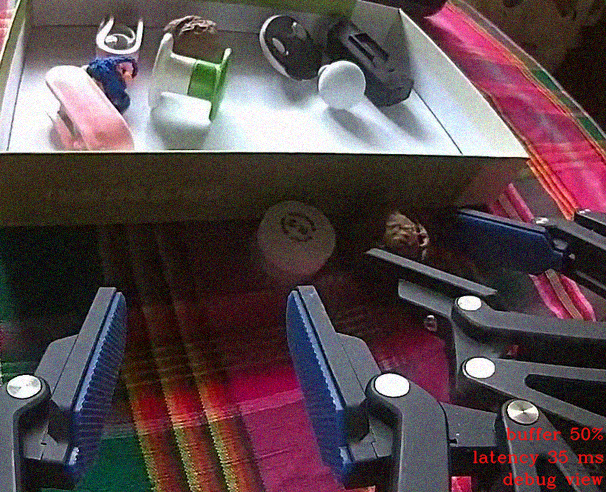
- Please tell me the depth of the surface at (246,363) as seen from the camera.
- 0.140 m
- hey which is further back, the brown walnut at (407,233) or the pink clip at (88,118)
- the brown walnut
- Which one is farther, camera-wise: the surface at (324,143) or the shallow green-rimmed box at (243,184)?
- the surface at (324,143)
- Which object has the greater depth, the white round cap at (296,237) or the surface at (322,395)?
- the white round cap at (296,237)
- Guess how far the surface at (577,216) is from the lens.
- 0.171 m
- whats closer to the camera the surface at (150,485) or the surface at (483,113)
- the surface at (150,485)
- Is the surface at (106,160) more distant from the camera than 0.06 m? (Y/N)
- Y
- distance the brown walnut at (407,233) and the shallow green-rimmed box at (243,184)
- 0.062 m
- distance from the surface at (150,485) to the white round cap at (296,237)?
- 0.091 m
